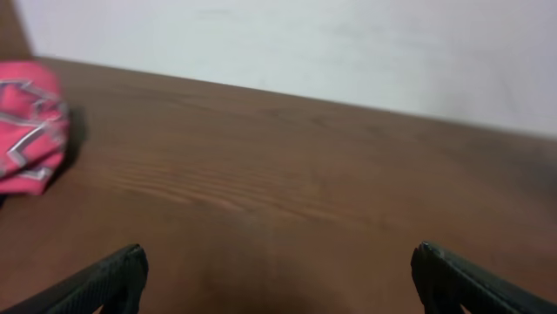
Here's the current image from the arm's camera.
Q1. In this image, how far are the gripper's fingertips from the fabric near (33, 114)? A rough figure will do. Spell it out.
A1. Thirty-seven centimetres.

